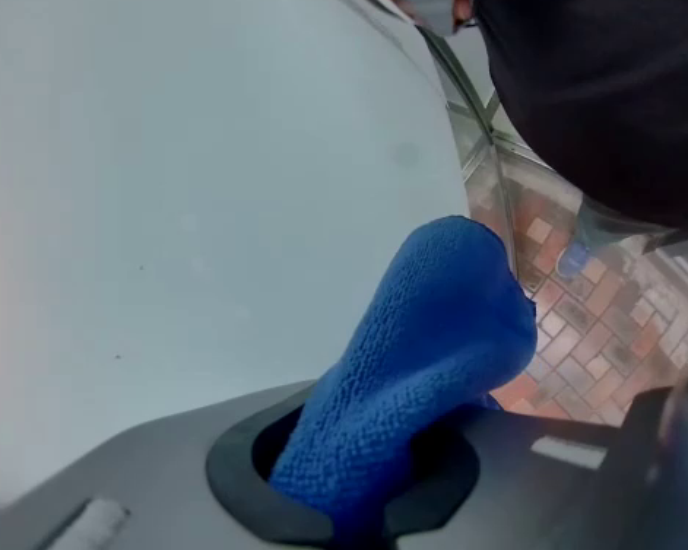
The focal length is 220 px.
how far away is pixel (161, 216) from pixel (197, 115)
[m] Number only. 0.113
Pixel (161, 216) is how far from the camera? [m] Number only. 0.169
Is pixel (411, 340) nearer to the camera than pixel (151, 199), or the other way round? pixel (411, 340)
